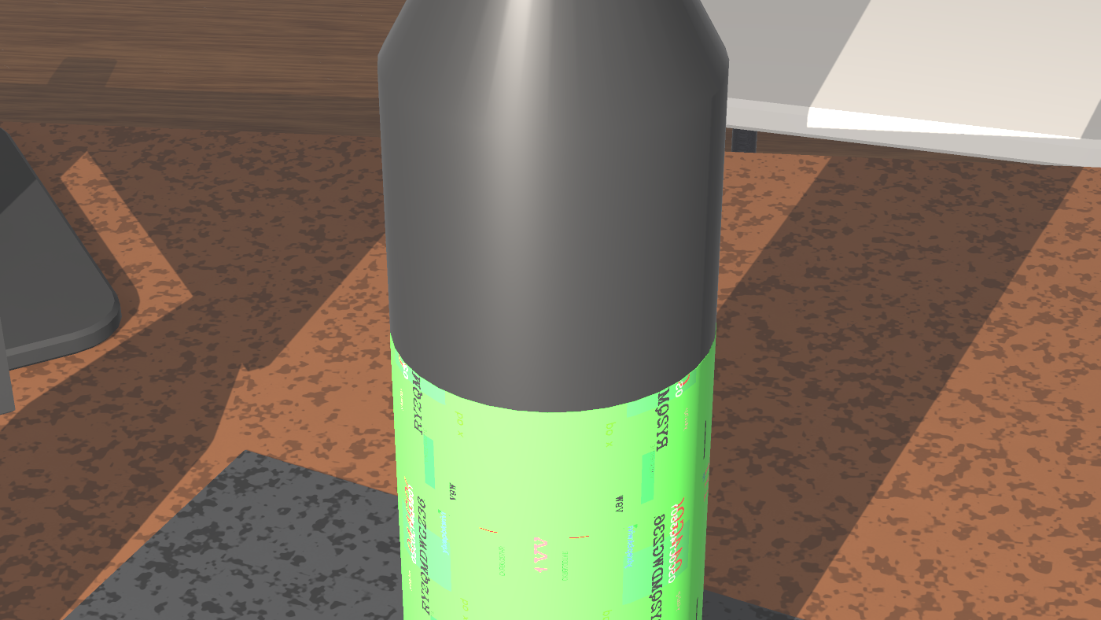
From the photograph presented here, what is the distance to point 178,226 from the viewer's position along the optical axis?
915 millimetres

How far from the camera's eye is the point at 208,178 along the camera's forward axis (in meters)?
0.95

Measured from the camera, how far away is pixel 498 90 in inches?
18.64

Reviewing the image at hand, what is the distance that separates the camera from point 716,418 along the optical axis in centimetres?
78.5

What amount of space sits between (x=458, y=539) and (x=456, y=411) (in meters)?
0.04

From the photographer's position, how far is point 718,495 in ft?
2.44

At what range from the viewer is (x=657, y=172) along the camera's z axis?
1.594 feet

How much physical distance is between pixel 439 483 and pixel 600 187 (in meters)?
0.10

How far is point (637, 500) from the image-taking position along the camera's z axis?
0.53 metres

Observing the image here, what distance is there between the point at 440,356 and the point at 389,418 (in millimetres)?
272

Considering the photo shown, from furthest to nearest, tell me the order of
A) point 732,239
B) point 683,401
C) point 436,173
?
point 732,239 > point 683,401 > point 436,173

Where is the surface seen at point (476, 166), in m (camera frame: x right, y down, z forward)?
(-0.017, -0.034, 0.481)

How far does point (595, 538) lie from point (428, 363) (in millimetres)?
65

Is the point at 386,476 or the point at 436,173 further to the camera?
the point at 386,476

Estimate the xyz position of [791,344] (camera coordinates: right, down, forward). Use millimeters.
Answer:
(98, 14, 831)

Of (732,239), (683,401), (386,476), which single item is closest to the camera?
(683,401)

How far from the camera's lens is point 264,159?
3.187 feet

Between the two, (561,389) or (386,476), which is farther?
(386,476)

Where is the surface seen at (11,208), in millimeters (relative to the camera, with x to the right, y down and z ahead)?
(-241, -45, 909)

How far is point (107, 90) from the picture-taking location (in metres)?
2.93

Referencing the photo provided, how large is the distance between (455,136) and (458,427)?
0.08m

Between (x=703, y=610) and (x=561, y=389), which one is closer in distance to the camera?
(x=561, y=389)

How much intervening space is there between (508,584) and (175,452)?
0.26m
